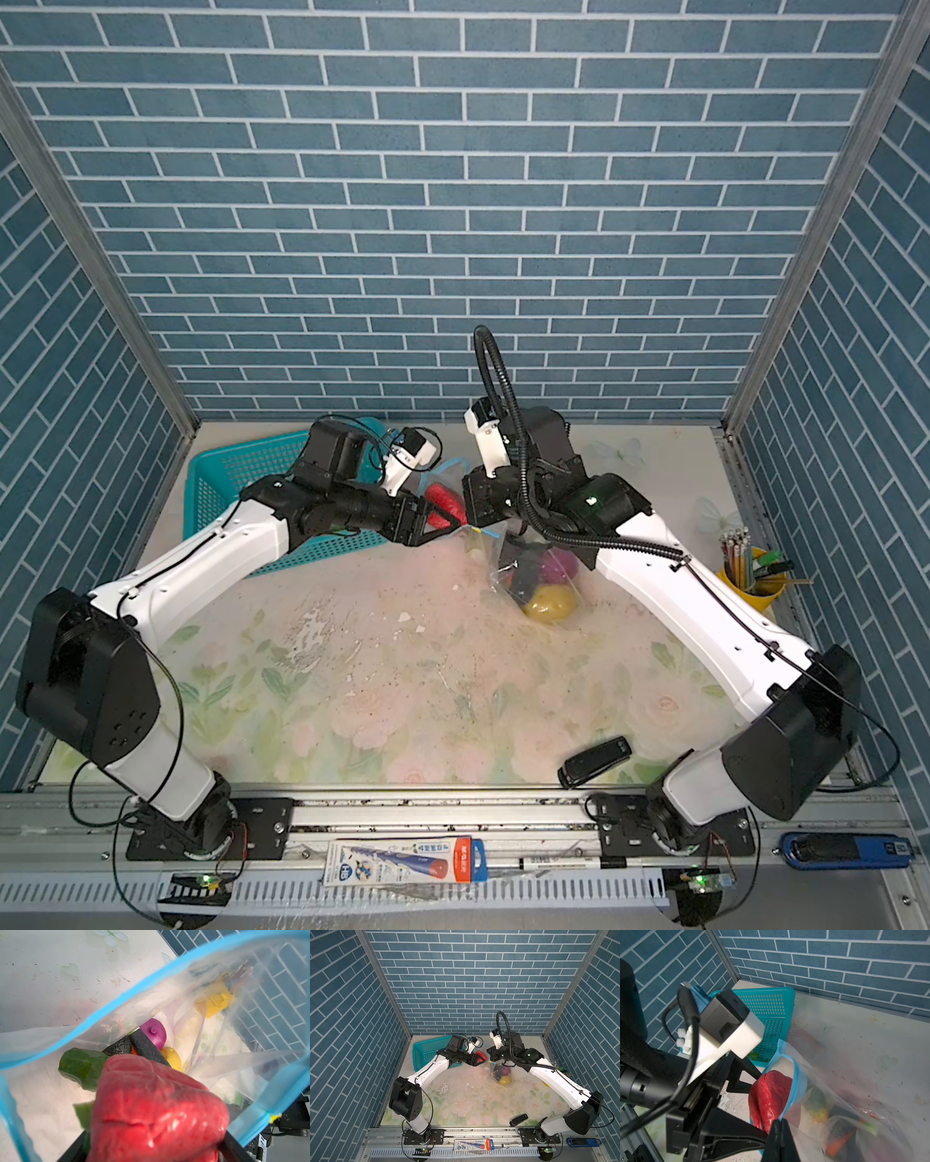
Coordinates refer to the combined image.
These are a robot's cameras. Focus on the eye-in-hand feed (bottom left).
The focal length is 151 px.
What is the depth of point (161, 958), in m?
0.520
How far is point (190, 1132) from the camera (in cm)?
6.5
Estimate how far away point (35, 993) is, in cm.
28.1
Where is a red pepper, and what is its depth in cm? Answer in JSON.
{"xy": [153, 1109], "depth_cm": 6.1}
